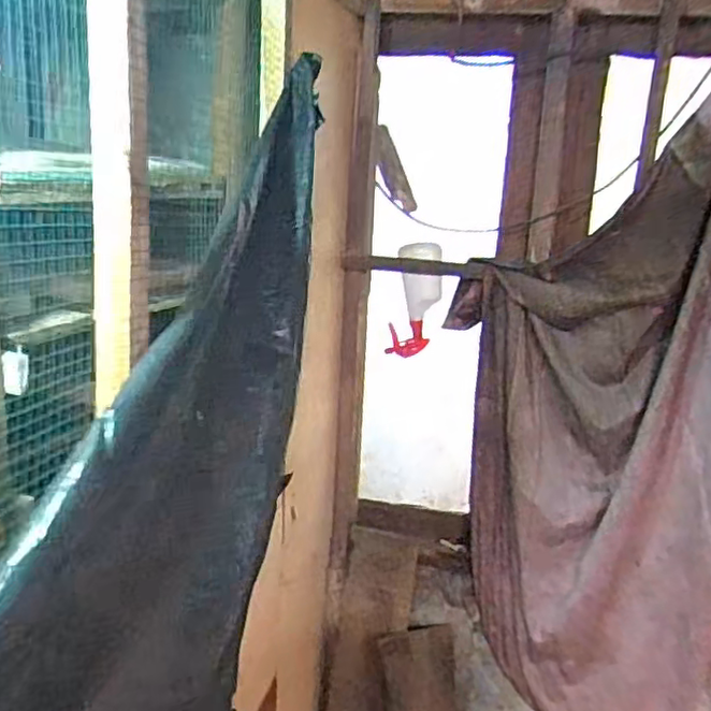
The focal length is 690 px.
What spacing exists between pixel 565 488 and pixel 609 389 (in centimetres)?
24.0

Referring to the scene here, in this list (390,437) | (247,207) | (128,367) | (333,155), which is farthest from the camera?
(390,437)

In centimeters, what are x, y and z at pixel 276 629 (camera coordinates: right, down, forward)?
(-16.1, 55.8, 140.2)

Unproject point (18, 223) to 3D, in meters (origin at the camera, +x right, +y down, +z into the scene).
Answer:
(-0.413, -0.161, 0.845)

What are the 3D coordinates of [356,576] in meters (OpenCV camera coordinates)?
(0.001, 0.528, 1.649)

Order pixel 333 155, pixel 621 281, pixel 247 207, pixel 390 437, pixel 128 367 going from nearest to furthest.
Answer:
pixel 128 367
pixel 247 207
pixel 621 281
pixel 333 155
pixel 390 437

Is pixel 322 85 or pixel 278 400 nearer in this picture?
pixel 278 400

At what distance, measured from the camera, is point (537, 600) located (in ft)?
4.99

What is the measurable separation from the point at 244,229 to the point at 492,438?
0.82m

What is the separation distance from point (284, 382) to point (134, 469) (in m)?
0.36

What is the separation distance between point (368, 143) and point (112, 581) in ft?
3.65

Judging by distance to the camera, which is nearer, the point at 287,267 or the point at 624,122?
the point at 287,267

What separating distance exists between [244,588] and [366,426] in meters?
0.70

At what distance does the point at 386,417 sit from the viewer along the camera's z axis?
5.550 feet

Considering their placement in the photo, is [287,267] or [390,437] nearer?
[287,267]

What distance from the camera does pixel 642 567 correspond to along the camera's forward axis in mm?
1453

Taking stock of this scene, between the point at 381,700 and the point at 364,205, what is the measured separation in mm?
1181

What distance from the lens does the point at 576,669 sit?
5.072 ft

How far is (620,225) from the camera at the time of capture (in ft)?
4.47

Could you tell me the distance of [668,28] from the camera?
1.27m

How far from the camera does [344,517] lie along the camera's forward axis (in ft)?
5.45

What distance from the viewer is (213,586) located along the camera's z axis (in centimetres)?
95.2

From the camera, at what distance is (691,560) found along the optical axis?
141.0 centimetres
